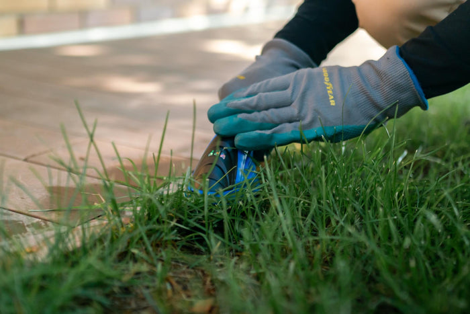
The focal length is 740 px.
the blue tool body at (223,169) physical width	7cm
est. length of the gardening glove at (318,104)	22cm
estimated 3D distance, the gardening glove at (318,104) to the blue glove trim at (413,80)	10cm
